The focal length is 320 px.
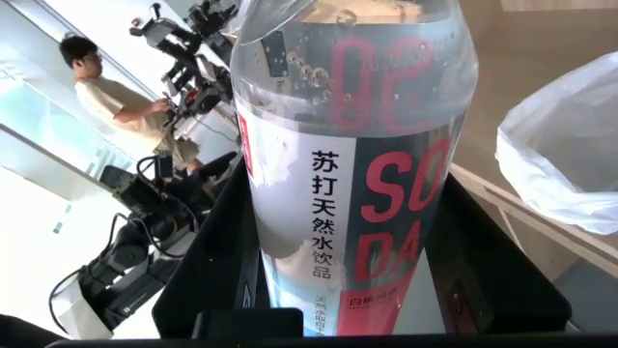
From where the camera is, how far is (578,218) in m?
0.43

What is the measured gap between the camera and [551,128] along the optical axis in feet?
1.71

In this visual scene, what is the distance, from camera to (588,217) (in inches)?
17.02

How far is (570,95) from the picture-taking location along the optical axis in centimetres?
50.5

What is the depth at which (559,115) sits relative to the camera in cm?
51.5

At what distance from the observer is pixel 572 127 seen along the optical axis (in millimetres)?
509
